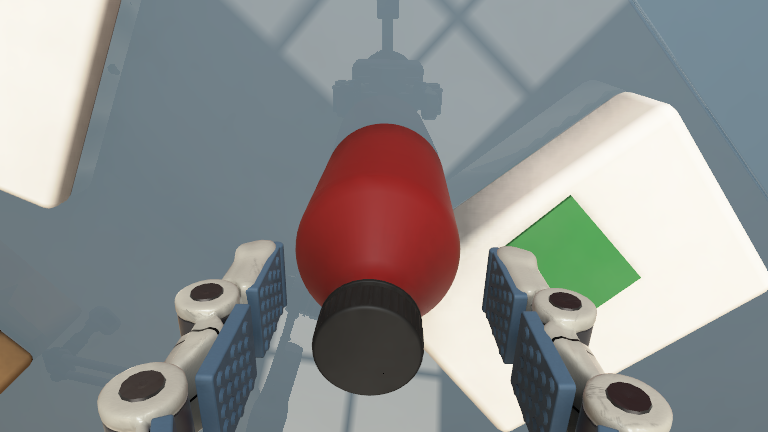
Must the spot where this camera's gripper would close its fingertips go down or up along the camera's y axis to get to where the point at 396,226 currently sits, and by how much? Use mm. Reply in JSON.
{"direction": "up", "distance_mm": 21}

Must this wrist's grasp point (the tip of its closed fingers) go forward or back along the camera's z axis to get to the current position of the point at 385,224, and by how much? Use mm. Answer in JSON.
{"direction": "forward", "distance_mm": 37}

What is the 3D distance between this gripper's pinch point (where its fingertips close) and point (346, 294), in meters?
0.015

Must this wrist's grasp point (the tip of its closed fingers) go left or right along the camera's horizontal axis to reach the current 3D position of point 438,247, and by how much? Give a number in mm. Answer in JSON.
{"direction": "right", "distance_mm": 20}

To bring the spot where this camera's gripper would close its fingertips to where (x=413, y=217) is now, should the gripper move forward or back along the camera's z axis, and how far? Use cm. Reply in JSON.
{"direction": "forward", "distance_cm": 4.2}

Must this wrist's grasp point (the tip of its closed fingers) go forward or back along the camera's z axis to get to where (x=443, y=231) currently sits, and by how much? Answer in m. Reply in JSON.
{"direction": "forward", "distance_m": 0.050}

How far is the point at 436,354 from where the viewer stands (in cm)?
28.2

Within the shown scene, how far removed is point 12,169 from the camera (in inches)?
10.69

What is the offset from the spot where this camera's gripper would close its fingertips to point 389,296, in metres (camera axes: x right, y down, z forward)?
(0.001, 0.000, 0.007)

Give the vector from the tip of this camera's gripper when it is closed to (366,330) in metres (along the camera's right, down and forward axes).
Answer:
(-0.005, 0.009, 0.004)

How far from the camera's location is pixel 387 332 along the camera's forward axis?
142mm

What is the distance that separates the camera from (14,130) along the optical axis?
0.263 metres

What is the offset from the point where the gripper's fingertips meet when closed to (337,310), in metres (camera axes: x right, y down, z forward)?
(-0.014, 0.003, 0.003)

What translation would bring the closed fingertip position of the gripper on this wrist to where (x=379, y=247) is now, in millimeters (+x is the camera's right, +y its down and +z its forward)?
(-2, -14, 31)

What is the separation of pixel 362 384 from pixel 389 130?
0.146 metres

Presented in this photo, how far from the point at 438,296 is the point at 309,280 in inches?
2.02

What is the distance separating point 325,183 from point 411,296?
67mm

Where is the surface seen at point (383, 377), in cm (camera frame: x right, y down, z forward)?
(0.0, 5.0, 14.9)

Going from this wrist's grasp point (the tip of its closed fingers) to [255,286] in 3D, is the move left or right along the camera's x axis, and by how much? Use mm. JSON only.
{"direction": "left", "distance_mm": 33}

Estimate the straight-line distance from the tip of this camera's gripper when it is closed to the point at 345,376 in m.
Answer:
0.030
